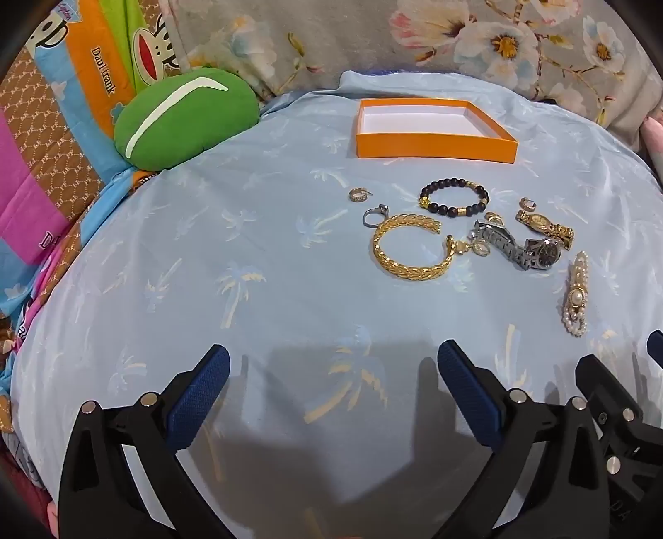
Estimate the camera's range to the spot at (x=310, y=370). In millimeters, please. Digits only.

127

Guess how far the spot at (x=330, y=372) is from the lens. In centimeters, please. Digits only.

12.4

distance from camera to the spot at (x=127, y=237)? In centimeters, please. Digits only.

26.8

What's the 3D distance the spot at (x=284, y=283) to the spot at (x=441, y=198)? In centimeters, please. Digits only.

15.6

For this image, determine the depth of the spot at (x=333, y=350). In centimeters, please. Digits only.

13.3

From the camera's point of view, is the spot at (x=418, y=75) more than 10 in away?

yes

